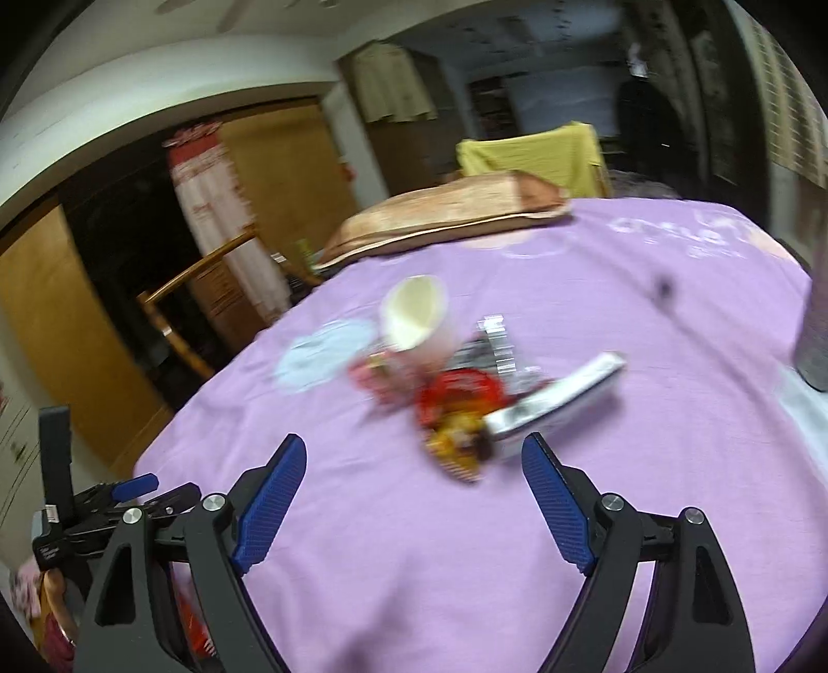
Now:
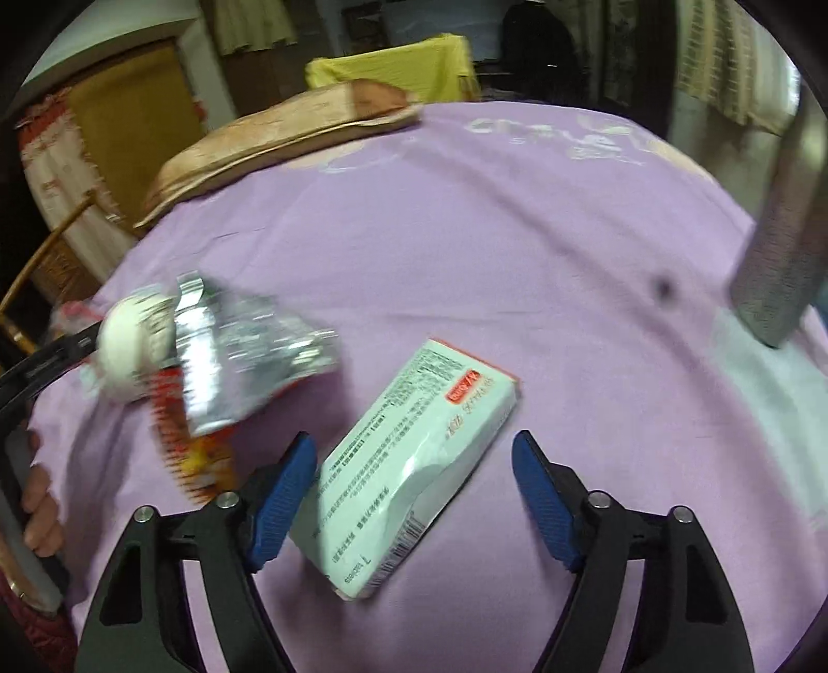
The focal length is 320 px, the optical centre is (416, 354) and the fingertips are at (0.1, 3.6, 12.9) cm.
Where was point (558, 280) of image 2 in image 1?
[680, 350]
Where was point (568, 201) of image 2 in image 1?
[688, 296]
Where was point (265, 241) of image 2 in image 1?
[476, 306]
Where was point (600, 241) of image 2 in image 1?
[708, 324]
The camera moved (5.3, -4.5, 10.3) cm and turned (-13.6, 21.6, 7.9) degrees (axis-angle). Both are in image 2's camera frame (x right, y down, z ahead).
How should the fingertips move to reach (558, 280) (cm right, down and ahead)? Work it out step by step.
In image 1: (680, 350)
Lens distortion: too large to triangulate
Depth ~ 16.7 cm
Right of the camera ~ 8.1 cm
Down from the camera ~ -4.2 cm
Offset = (right, down, depth) - fingertips = (8.1, -4.2, 16.7) - (0.1, 3.6, 12.9) = (8.0, -7.8, 3.8) cm
Is that point where the fingertips would close? no
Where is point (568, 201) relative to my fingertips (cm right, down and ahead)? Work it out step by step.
In image 1: (688, 296)
Lens distortion: too large to triangulate
Depth ~ 21.5 cm
Right of the camera ~ 12.2 cm
Down from the camera ~ -12.3 cm
Offset = (right, down, depth) - fingertips = (12.2, -12.3, 21.5) - (0.1, 3.6, 12.9) = (12.1, -15.9, 8.6) cm
Is that point where the fingertips would close? no
